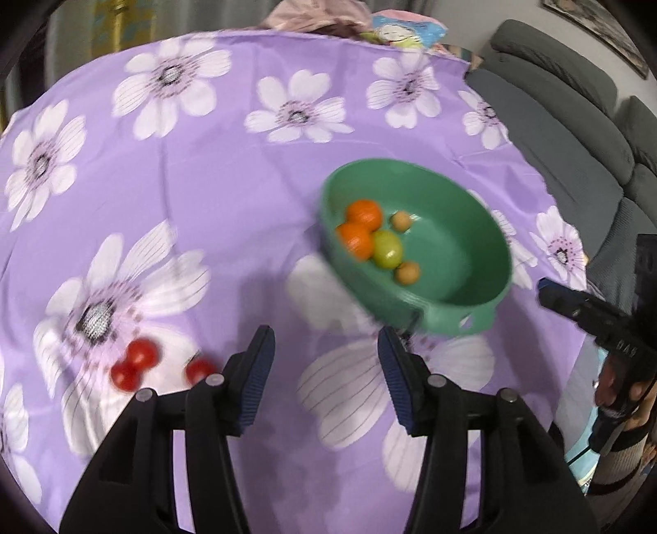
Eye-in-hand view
Which one is closer up, the point at (427, 256) or the point at (294, 135)?
point at (427, 256)
Please report the distance between the lens and the point at (436, 317). I need it in meters. Number only.
0.156
What depth would a depth sensor at the camera report for the point at (531, 264)? I need it in meters. Number only.
0.364
Compute the norm of the vector from the point at (294, 135) to the point at (531, 264). I need it in meters. Number only.
0.510
Tell me if the point at (256, 469) is nearer to the camera than 0.24 m.
yes
Say the depth of the point at (364, 426). I need it in meters. Number only.
0.164
